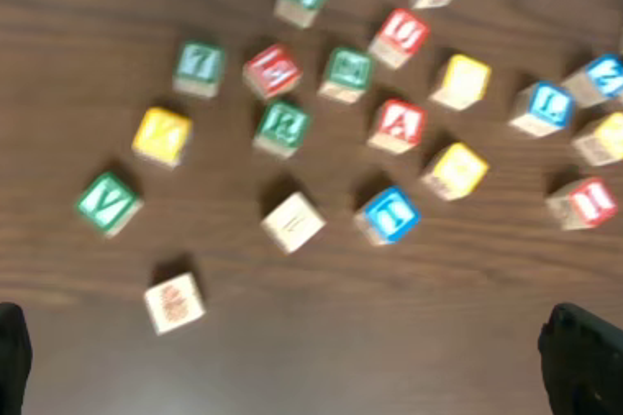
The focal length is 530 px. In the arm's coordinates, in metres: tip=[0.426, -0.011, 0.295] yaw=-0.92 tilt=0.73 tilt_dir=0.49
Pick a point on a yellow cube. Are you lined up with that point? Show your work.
Yellow cube: at (163, 136)
Spot straight below the gripper: (220, 299)
Offset right in the image ≈ -0.044 m
Offset up in the image ≈ 0.110 m
Image right, in the arm's axes = (cos(yaw), sin(yaw)) = (cos(-0.92), sin(-0.92)) = (0.606, -0.796)
Image up, in the arm's axes = (-sin(yaw), cos(yaw)) = (0.796, 0.606)
Move = offset right × image right + offset up × image up = -0.044 × (0.606, -0.796) + 0.110 × (0.796, 0.606) = (0.061, 0.102) m
Goal = tip + move = (0.426, -0.011) + (0.061, 0.102) = (0.487, 0.091) m
Length of the move = √(0.061² + 0.102²) = 0.119 m
Lined up (within 0.02 m)? 0.119 ≥ 0.02, so no
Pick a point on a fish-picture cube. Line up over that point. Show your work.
Fish-picture cube: at (402, 33)
Spot straight below the gripper: (220, 299)
Offset right in the image ≈ 0.133 m
Offset up in the image ≈ 0.201 m
Image right, in the arm's axes = (cos(yaw), sin(yaw)) = (cos(-0.92), sin(-0.92)) = (0.606, -0.796)
Image up, in the arm's axes = (-sin(yaw), cos(yaw)) = (0.796, 0.606)
Move = offset right × image right + offset up × image up = 0.133 × (0.606, -0.796) + 0.201 × (0.796, 0.606) = (0.241, 0.016) m
Goal = tip + move = (0.426, -0.011) + (0.241, 0.016) = (0.667, 0.005) m
Length of the move = √(0.241² + 0.016²) = 0.242 m
Lined up before the move (within 0.02 m)? 0.242 ≥ 0.02, so no
